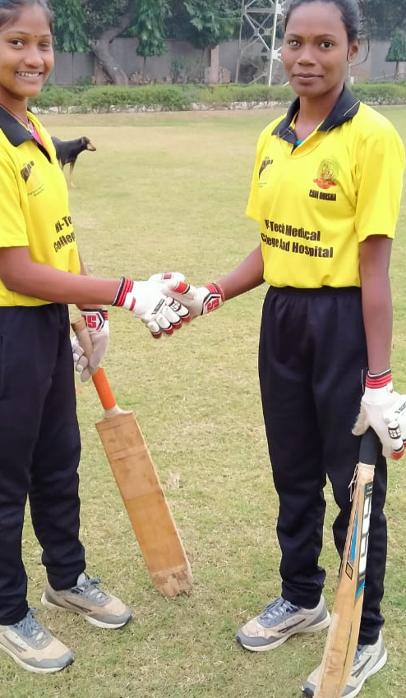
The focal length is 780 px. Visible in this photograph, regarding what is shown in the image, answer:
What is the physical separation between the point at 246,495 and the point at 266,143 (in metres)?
1.76

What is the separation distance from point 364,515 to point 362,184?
0.92 m

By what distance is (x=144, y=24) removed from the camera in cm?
3233

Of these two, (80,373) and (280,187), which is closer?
(280,187)

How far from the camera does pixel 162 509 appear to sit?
9.54 ft

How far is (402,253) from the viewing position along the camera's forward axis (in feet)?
25.3

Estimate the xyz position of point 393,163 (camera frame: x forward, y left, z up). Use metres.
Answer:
(2.05, -0.50, 0.49)

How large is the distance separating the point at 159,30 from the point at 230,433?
104 ft

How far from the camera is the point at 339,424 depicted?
2.32 meters

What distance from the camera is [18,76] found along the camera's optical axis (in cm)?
220

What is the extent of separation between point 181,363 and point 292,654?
105 inches

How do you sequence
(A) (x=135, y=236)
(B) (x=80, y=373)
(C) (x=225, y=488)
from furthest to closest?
(A) (x=135, y=236)
(C) (x=225, y=488)
(B) (x=80, y=373)

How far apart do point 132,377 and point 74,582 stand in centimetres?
215

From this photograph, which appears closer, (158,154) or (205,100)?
(158,154)

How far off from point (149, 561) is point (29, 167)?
1.52 m

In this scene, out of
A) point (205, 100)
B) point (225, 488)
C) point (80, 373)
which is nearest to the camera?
point (80, 373)

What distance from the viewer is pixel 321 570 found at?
107 inches

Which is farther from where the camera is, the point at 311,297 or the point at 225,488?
the point at 225,488

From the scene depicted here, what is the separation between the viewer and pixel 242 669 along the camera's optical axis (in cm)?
256

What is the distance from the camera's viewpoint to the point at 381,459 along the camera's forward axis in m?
2.32

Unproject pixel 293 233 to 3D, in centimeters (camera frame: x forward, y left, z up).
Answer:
(224, -26, 33)

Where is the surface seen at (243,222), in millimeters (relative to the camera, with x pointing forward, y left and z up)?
(9061, -472, 1464)

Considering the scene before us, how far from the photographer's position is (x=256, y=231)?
8.70 meters
